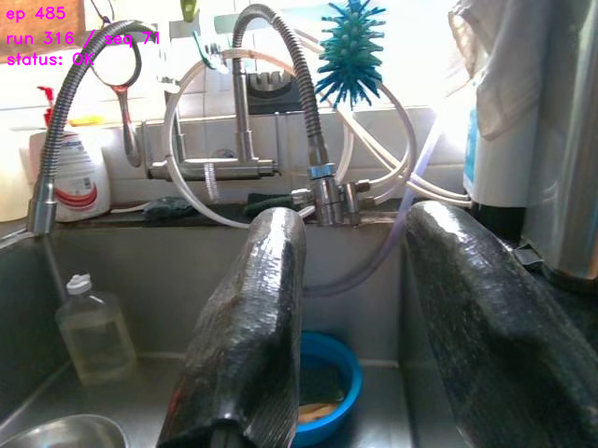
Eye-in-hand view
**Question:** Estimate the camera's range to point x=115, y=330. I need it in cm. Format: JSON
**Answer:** {"estimate_cm": 54.1}

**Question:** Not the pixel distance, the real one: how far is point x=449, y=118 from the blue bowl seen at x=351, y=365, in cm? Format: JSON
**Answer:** {"estimate_cm": 33.8}

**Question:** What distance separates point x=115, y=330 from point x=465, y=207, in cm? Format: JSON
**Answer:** {"estimate_cm": 50.7}

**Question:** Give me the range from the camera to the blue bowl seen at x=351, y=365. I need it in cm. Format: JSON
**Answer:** {"estimate_cm": 47.4}

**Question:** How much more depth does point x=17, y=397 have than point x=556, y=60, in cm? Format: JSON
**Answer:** {"estimate_cm": 21.8}

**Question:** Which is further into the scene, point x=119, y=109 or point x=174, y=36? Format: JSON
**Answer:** {"estimate": "point x=119, y=109"}

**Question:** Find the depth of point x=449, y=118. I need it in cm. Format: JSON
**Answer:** {"estimate_cm": 46.4}

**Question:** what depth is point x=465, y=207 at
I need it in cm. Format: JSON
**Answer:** {"estimate_cm": 42.4}

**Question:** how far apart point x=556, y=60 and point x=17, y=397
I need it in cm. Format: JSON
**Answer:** {"estimate_cm": 73.6}

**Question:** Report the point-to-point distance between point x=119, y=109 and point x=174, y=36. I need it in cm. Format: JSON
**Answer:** {"estimate_cm": 21.7}

